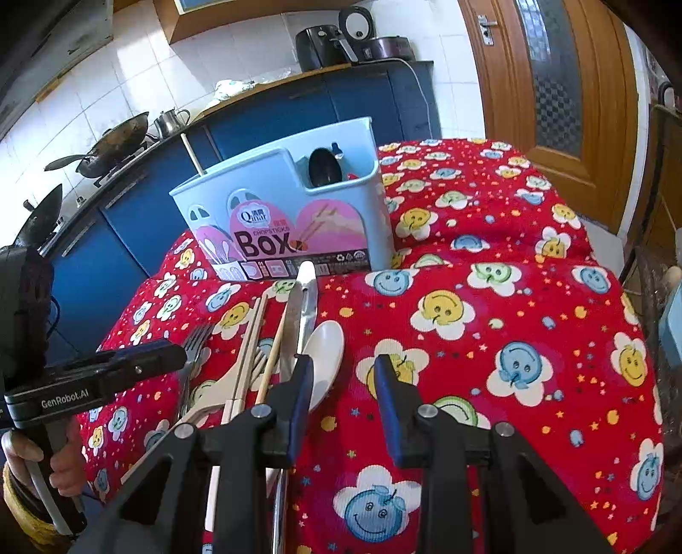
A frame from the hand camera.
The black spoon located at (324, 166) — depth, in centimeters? about 19.4 cm
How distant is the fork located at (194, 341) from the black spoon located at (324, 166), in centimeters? about 17.7 cm
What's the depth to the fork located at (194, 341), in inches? about 7.3 in
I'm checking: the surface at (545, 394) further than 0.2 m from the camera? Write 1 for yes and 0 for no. 0
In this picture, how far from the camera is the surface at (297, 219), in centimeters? about 18.3 cm
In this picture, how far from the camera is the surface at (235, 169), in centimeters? about 16.0 cm
